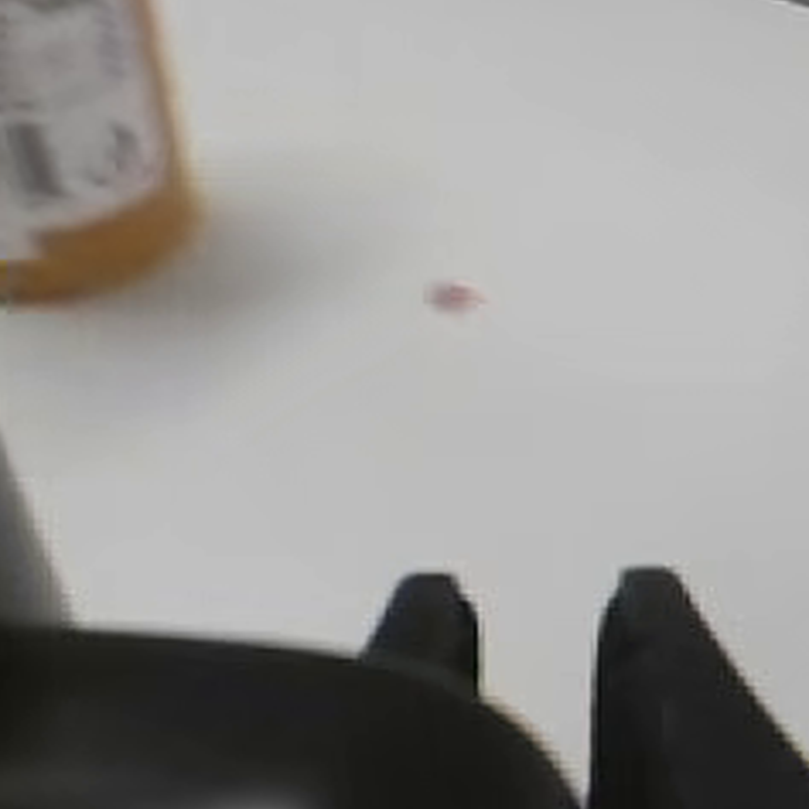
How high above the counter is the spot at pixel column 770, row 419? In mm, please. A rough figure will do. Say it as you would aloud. Zero millimetres.
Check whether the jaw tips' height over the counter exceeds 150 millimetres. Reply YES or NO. NO.
